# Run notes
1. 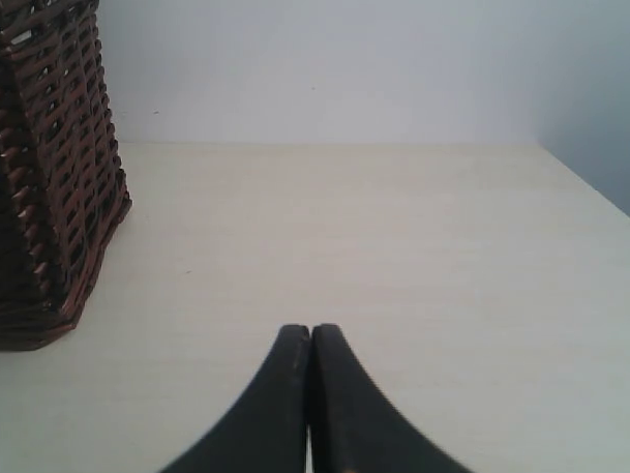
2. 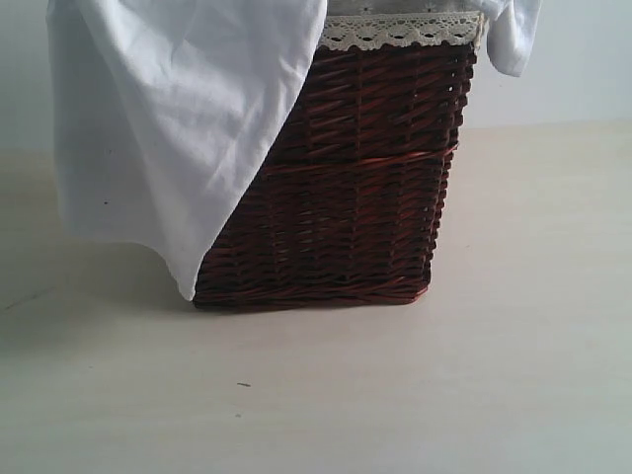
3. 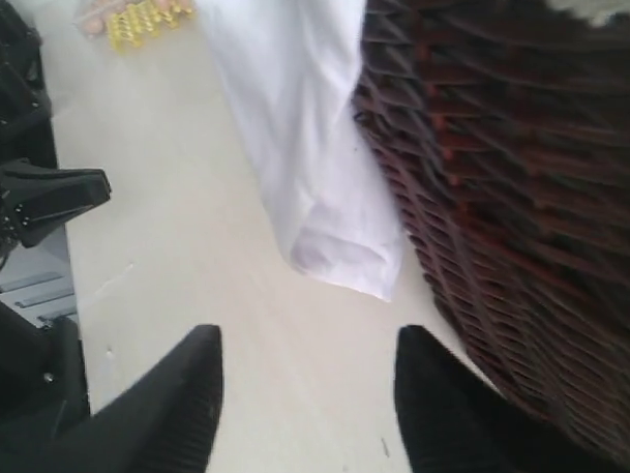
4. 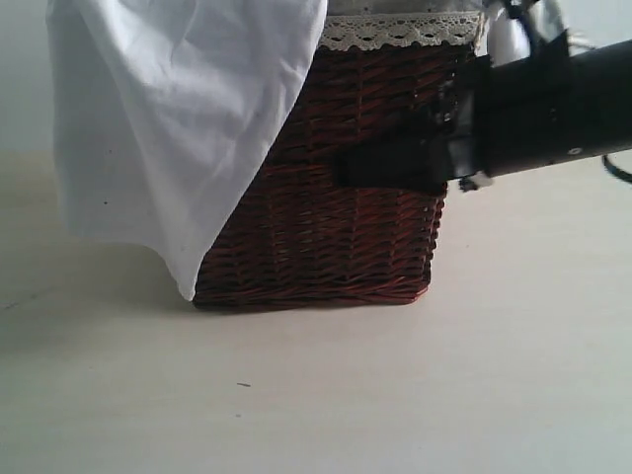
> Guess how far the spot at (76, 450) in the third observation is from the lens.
About 3 inches from the camera.
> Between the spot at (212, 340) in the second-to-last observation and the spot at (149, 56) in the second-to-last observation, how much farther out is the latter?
Roughly 37 inches farther from the camera.
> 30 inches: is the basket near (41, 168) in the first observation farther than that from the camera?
no
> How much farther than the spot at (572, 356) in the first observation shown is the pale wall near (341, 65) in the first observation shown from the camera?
About 11 inches further away.
